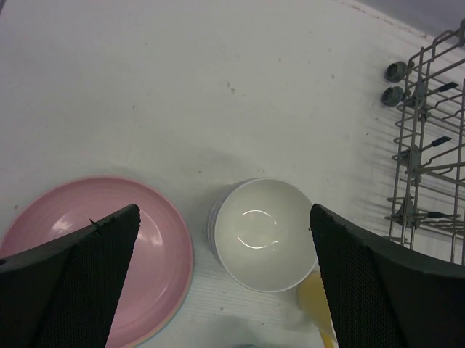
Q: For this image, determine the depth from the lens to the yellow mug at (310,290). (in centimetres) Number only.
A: 38.5
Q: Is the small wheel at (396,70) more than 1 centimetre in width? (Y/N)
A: Y.
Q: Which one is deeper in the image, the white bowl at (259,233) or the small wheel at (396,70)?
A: small wheel
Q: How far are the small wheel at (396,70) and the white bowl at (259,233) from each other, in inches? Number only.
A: 14.4
